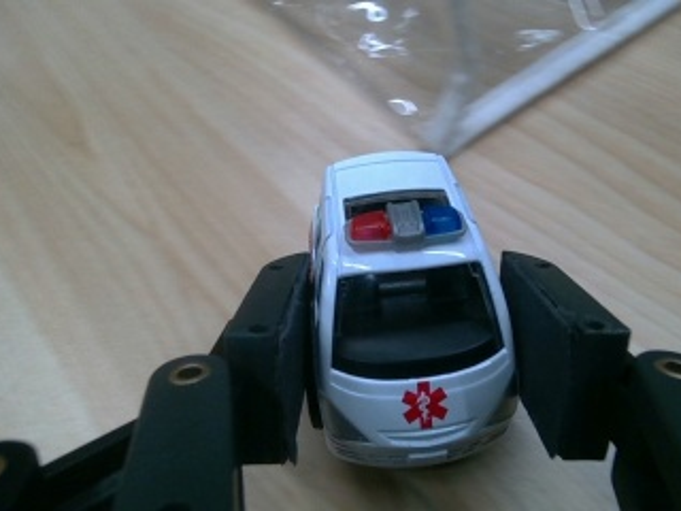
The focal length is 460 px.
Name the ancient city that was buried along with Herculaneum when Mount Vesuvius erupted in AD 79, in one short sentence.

The city was Pompeii.

Do you think pixel 169,218 or pixel 7,128 is closer to the camera?

Pixel 169,218.

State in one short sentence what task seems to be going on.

The gripper seems to be grasping a toy vehicle, perhaps to pick it up or put it down.

Give me the depth of pixel 22,454.

2 inches.

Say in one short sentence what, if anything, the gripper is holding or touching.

The gripper is holding a white toy ambulance between its two black fingers.

How much distance separates the camera from the small white toy ambulance at pixel 407,309?

3 inches.

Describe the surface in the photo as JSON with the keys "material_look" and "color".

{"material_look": "wood grain", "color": "light brown"}

